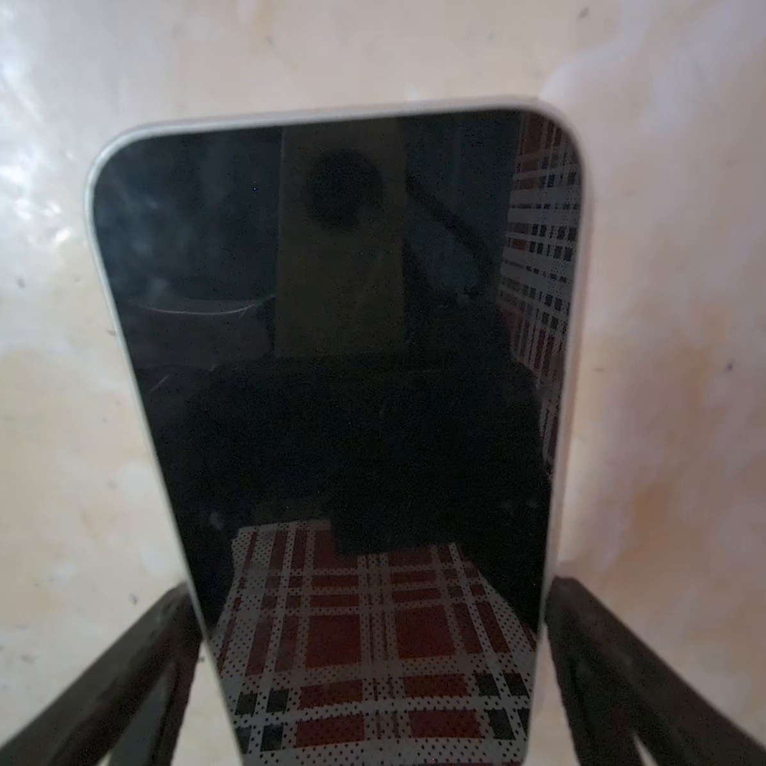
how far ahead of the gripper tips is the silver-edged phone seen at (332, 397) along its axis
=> 0.9 centimetres.
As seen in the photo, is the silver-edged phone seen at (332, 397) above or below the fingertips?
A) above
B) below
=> A
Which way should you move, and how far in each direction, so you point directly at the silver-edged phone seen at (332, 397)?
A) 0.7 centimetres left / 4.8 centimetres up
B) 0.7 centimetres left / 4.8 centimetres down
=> A
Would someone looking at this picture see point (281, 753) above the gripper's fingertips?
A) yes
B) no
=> B
